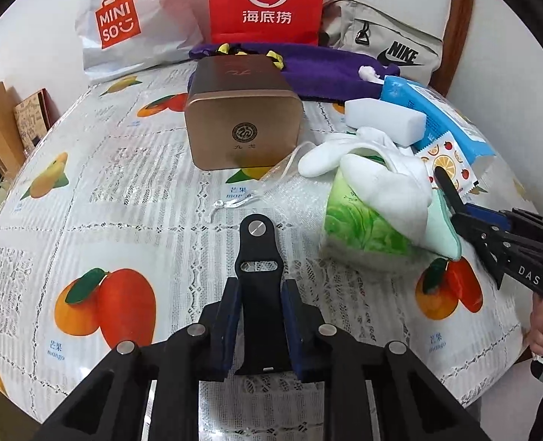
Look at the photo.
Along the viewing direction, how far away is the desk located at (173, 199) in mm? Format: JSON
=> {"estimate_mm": 154}
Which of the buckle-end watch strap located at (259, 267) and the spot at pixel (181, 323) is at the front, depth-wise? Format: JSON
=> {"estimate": "spot at pixel (181, 323)"}
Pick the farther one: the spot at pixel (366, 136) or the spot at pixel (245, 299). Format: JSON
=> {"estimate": "spot at pixel (366, 136)"}
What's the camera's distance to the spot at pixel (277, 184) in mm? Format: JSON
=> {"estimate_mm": 165}
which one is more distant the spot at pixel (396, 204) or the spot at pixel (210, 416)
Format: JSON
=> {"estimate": "spot at pixel (396, 204)"}
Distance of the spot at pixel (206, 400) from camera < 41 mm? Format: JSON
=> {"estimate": false}
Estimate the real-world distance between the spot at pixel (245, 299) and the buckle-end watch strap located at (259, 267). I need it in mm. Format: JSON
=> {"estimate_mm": 21}
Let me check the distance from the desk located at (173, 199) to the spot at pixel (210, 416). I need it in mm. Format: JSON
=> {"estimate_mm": 139}
